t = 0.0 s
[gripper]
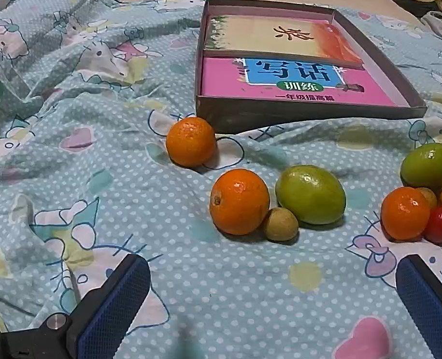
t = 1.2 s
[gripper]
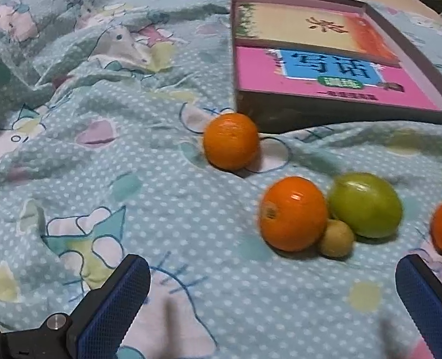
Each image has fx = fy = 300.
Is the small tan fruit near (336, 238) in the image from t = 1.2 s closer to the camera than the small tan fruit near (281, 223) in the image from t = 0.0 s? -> yes
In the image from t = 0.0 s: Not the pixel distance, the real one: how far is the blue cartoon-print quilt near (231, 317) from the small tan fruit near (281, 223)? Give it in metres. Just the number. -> 0.07
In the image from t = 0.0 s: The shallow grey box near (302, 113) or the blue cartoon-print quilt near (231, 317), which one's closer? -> blue cartoon-print quilt
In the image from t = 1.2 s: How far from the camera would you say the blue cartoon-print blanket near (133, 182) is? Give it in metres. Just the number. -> 0.17
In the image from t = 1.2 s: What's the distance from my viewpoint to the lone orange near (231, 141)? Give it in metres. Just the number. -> 0.19
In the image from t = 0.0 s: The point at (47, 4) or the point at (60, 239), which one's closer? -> point at (60, 239)
